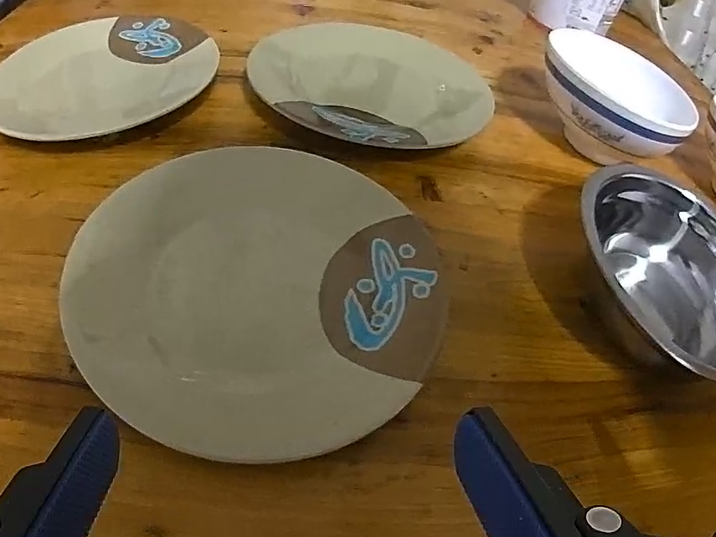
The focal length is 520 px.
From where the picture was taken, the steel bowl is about 20.9 cm away.
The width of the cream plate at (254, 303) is 14.5 cm.
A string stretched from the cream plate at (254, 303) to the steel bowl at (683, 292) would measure 22.0 cm.
